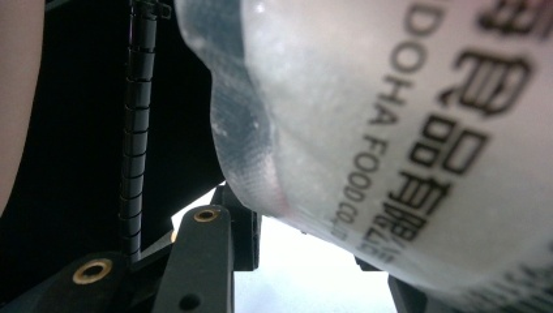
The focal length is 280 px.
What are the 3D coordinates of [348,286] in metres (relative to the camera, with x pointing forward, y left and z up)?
(0.240, -0.062, -0.111)

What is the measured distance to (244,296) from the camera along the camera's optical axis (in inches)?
10.70

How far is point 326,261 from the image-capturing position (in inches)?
10.44

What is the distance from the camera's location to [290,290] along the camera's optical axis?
25.8cm

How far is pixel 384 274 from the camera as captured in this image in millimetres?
236

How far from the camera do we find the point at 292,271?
0.272 metres

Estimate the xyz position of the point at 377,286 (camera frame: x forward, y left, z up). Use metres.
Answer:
(0.231, -0.083, -0.106)

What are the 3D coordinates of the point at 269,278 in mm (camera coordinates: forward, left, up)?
(276, 6, -119)

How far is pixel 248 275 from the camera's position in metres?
0.288

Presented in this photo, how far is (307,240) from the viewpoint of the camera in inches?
11.46

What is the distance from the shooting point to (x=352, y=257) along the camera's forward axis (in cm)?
25.7

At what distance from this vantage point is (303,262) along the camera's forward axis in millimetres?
274
